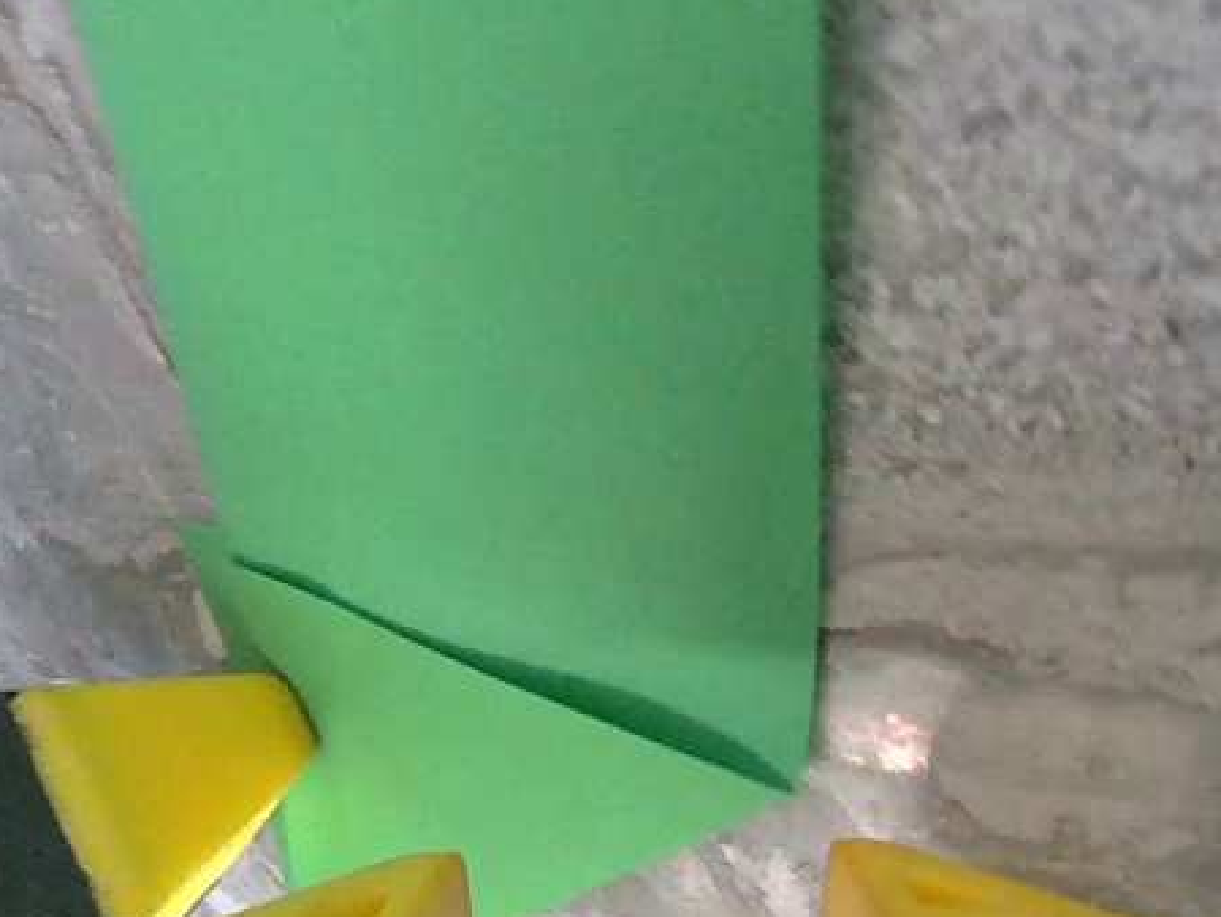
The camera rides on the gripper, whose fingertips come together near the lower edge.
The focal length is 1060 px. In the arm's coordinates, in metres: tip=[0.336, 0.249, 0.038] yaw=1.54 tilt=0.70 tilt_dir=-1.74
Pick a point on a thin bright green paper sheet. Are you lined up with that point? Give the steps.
Thin bright green paper sheet: at (462, 115)
Going straight down, the gripper lands at: (774, 790)
Offset right in the image ≈ -0.035 m
Offset up in the image ≈ 0.066 m
Image right, in the arm's axes = (cos(yaw), sin(yaw)) = (cos(1.54), sin(1.54)) = (0.031, 1.000)
Image up, in the arm's axes = (-sin(yaw), cos(yaw)) = (-1.000, 0.031)
Move = offset right × image right + offset up × image up = -0.035 × (0.031, 1.000) + 0.066 × (-1.000, 0.031) = (-0.067, -0.033) m
Goal = tip + move = (0.336, 0.249) + (-0.067, -0.033) = (0.269, 0.216) m
Length of the move = √((-0.067)² + (-0.033)²) = 0.075 m
Lined up (within 0.02 m)? 0.075 ≥ 0.02, so no
